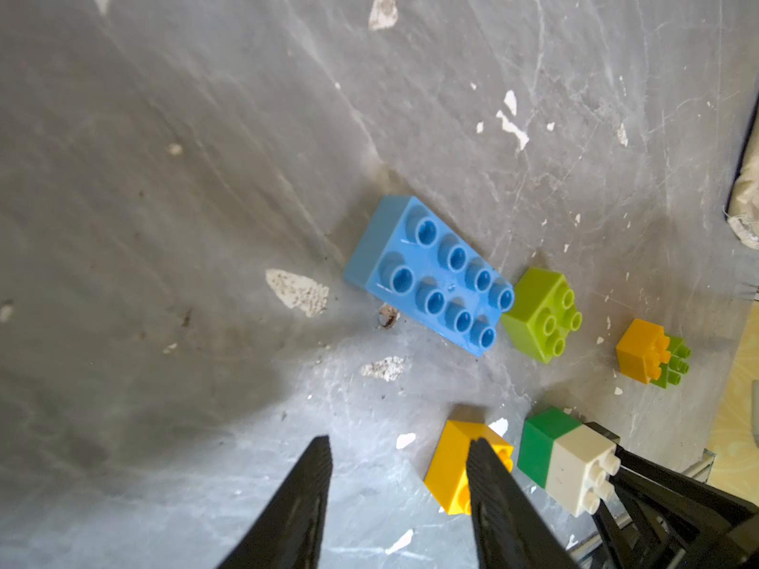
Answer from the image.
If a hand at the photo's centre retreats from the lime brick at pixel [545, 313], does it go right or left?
left
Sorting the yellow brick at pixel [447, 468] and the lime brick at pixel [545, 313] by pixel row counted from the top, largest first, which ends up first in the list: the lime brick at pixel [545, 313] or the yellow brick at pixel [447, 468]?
the yellow brick
